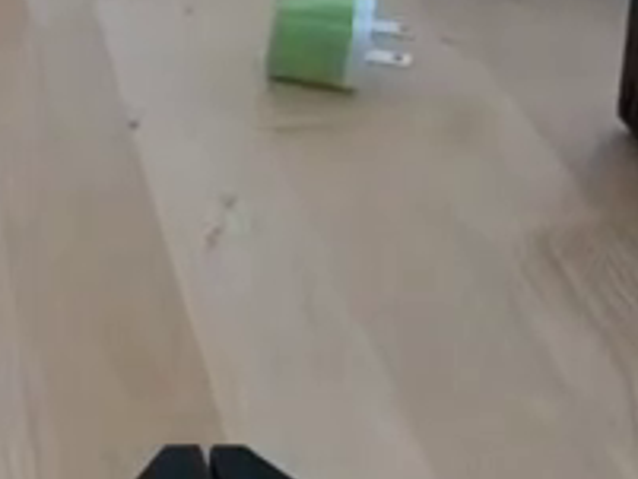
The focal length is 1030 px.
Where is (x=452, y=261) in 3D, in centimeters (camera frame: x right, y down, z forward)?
(3.8, 0.7, 32.4)

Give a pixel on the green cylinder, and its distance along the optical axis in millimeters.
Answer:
[319, 39], 381 millimeters

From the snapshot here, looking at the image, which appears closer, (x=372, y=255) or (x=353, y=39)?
(x=372, y=255)

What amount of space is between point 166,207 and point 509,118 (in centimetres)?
13.4

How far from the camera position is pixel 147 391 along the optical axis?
0.265 meters

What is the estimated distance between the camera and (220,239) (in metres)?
0.315

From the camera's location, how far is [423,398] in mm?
280

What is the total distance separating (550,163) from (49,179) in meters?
0.168

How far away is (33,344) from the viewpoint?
0.270 metres

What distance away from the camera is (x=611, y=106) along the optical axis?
1.334 feet

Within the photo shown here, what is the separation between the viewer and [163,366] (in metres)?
0.273

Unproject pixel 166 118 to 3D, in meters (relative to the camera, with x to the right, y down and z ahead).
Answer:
(-0.054, -0.042, 0.361)

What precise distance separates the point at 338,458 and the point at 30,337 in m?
0.088

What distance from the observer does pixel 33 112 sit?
13.88 inches

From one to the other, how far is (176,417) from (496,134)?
174 mm

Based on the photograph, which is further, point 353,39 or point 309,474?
point 353,39

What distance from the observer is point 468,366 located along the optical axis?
0.292 m
